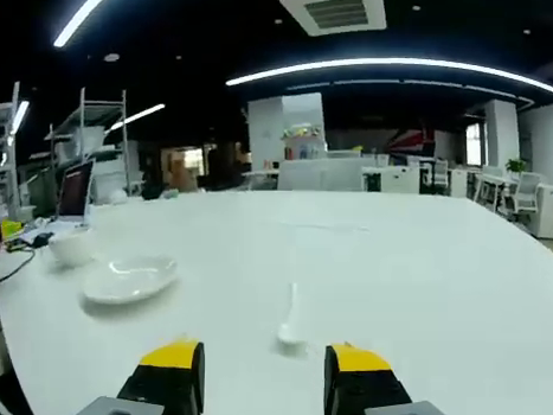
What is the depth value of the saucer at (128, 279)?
32 centimetres.
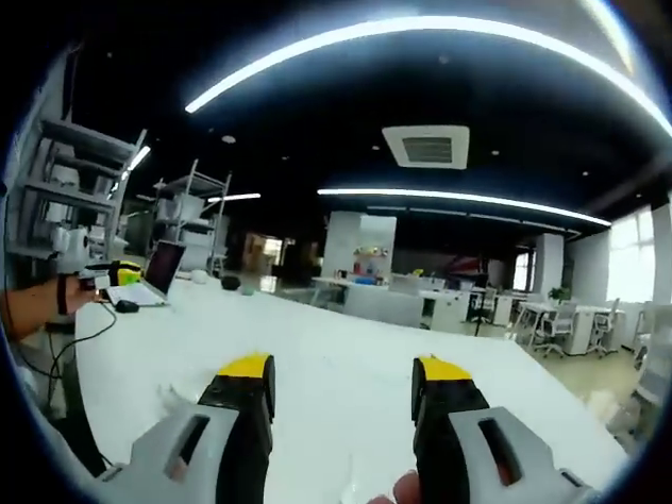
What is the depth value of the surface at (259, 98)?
196 centimetres.
